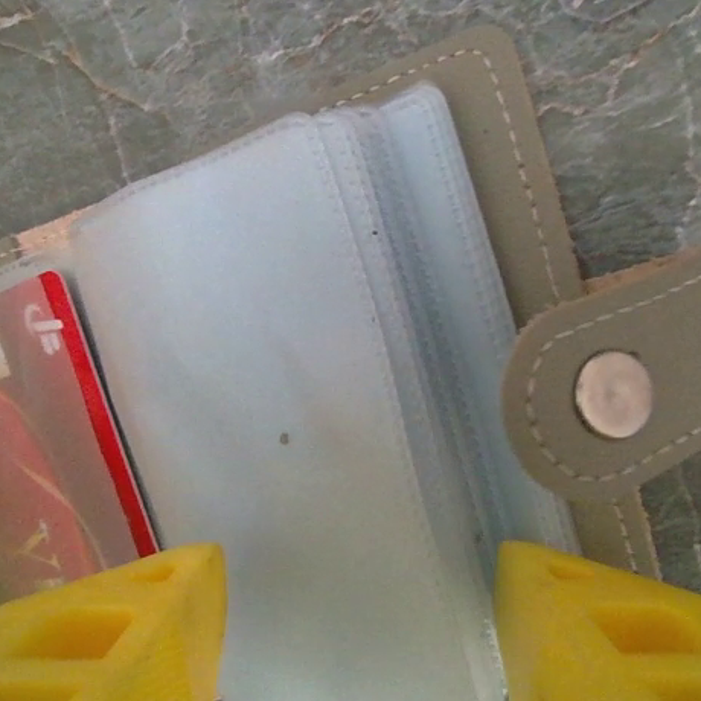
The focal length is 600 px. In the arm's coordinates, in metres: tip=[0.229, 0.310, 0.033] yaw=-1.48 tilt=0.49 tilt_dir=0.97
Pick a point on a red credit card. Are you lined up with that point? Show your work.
Red credit card: pixel (40, 486)
Where the gripper would land: (358, 569)
Offset right in the picture ≈ -0.075 m
Offset up in the picture ≈ 0.001 m
Picture right, in the arm's axes = (cos(yaw), sin(yaw)) = (cos(-1.48), sin(-1.48)) = (0.091, -0.996)
Picture up, in the arm's axes = (-sin(yaw), cos(yaw)) = (0.996, 0.091)
Move = offset right * picture right + offset up * picture up = -0.075 * (0.091, -0.996) + 0.001 * (0.996, 0.091) = (-0.006, 0.075) m
Goal = tip + move = (0.229, 0.310) + (-0.006, 0.075) = (0.223, 0.385) m
Length of the move = sqrt((-0.006)^2 + 0.075^2) = 0.075 m
Lined up (within 0.02 m)? 0.075 >= 0.02, so no
